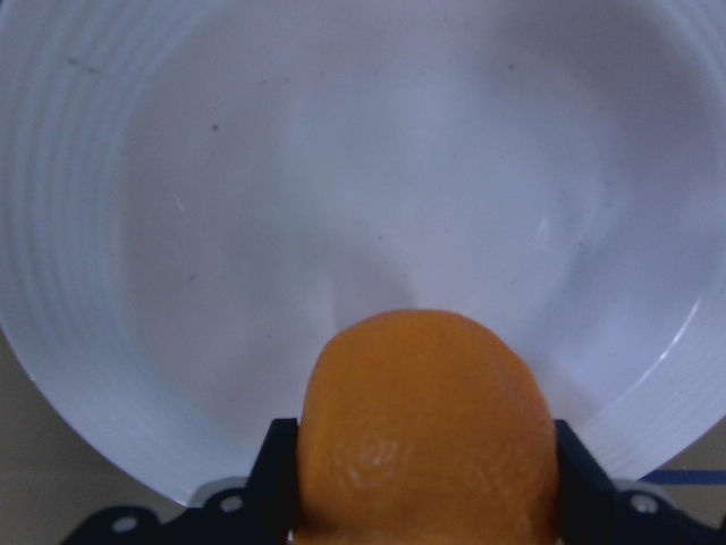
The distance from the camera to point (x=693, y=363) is 16.4 cm.
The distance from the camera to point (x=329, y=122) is 13.6 cm.
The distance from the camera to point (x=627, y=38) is 11.6 cm.
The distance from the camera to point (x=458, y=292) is 17.1 cm.
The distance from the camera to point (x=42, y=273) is 12.8 cm.
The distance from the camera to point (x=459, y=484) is 10.9 cm.
